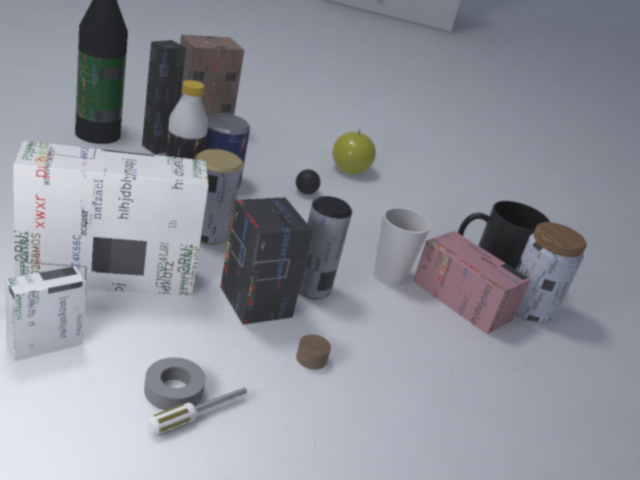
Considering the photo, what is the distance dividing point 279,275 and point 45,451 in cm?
32.6

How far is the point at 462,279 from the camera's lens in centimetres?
98.8

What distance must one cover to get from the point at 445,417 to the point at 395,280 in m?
0.25

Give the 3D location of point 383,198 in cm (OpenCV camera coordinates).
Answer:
(11.2, -7.3, 127.0)

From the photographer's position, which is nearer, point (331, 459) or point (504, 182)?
point (331, 459)

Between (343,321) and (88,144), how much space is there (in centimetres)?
56.8

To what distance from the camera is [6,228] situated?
957 mm

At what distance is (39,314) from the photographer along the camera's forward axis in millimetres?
743

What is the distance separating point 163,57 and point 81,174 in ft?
1.33

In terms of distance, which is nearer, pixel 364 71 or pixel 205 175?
pixel 205 175

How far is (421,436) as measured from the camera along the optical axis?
0.79 meters

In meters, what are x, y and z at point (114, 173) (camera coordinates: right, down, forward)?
(-0.231, -0.075, 0.810)

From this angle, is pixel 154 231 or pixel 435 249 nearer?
pixel 154 231

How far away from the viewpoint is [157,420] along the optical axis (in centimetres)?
70.3

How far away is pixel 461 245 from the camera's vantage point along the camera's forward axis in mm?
1027

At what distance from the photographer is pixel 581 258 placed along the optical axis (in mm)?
984

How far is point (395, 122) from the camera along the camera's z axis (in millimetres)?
1611
